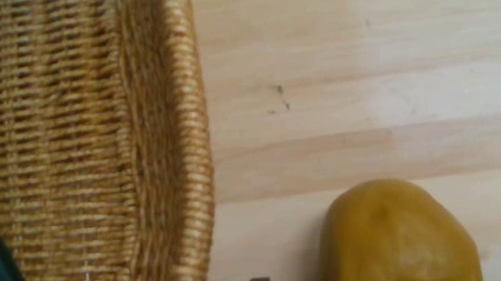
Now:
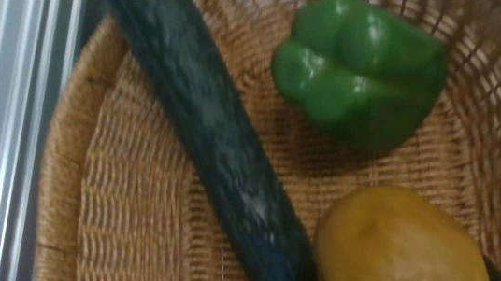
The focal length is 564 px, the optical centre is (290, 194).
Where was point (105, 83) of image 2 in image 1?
out of view
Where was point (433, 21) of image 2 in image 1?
out of view
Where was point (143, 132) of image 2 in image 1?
out of view
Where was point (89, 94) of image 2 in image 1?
out of view
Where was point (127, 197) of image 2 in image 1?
out of view
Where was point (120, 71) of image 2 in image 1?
out of view
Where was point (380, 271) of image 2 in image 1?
moved
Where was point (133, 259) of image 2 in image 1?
out of view
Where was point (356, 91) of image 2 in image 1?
out of view
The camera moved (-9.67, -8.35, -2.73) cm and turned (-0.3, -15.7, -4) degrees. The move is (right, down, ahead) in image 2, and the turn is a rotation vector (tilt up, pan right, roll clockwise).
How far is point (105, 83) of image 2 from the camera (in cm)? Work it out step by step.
In image 1: out of view, so can't triangulate
Estimated depth ≈ 32.6 cm
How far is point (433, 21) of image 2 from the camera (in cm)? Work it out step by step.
In image 1: out of view, so can't triangulate
Estimated depth ≈ 29.6 cm
